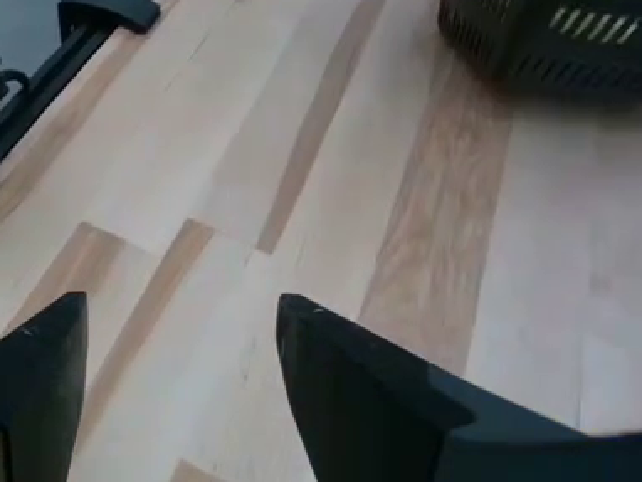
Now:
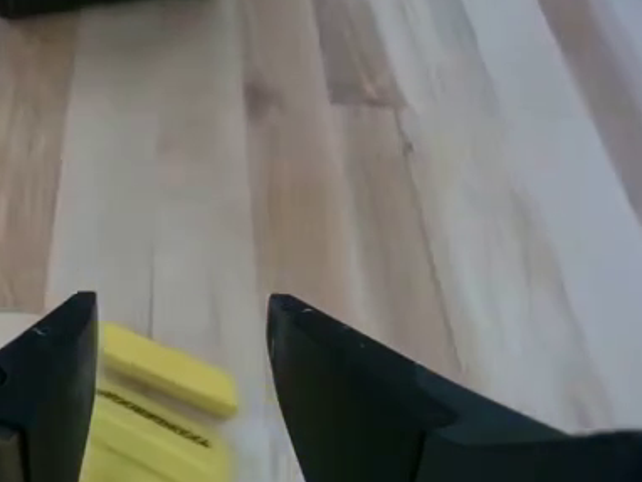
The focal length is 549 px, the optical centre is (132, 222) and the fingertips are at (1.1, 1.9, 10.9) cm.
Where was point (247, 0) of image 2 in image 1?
out of view
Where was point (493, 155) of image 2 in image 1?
out of view
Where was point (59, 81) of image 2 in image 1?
[490, 179]
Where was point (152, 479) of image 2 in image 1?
out of view
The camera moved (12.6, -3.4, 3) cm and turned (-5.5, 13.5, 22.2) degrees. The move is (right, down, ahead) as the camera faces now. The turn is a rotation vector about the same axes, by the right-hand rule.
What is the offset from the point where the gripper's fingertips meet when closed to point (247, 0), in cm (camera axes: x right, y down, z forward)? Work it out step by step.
Match in image 1: out of view, so can't triangulate
Depth ≈ 31.1 cm
Right of the camera ≈ 6.6 cm
Down from the camera ≈ -12.7 cm
Offset = (right, down, depth) − fingertips = (6.6, -12.7, 31.1) − (1.1, 1.9, 10.9) = (5.5, -14.6, 20.2) cm
If I closed now, would that point be between the fingertips? no
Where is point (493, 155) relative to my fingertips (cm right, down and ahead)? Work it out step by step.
Match in image 1: out of view, so can't triangulate
Depth ≈ 26.2 cm
Right of the camera ≈ 17.4 cm
Down from the camera ≈ -3.3 cm
Offset = (right, down, depth) − fingertips = (17.4, -3.3, 26.2) − (1.1, 1.9, 10.9) = (16.3, -5.2, 15.3) cm
If I closed now, would that point be between the fingertips? no
